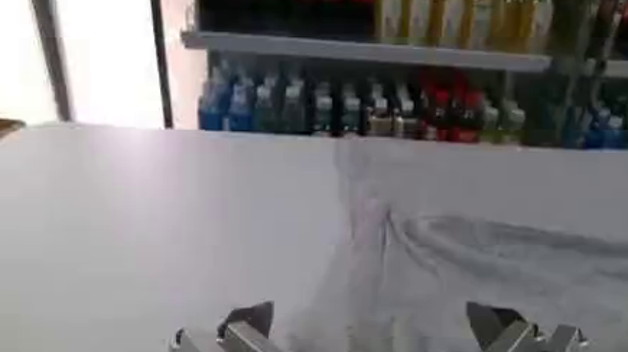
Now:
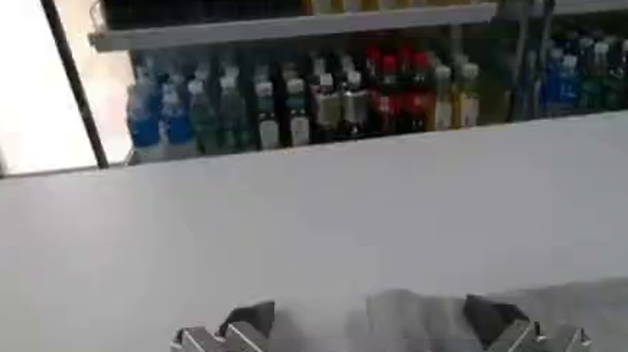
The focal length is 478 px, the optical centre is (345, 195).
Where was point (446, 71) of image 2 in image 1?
[495, 113]
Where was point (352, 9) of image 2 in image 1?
[416, 43]
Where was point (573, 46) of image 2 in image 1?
[621, 109]
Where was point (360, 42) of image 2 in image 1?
[417, 75]
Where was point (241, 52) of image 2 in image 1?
[306, 68]
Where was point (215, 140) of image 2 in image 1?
hidden
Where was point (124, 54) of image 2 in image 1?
[204, 54]
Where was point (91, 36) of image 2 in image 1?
[183, 33]
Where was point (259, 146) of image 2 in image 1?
hidden
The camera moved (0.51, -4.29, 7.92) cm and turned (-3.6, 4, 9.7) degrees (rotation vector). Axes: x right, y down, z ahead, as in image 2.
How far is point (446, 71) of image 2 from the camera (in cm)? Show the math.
Same point in image 1: (495, 113)
Lens distortion: small
Corrected for the turn = (495, 113) rotated by (3.6, -4, -9.7) degrees = (443, 62)
Disparity in y = 62 − 71 = -9 px, too small to triangulate
Depth by eye ≈ 116.1 cm
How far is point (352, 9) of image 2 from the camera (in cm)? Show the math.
Same point in image 1: (416, 43)
Lens distortion: small
Corrected for the turn = (416, 43) rotated by (3.6, -4, -9.7) degrees = (354, 3)
Disparity in y = 3 − 9 = -6 px, too small to triangulate
Depth by eye ≈ 105.1 cm
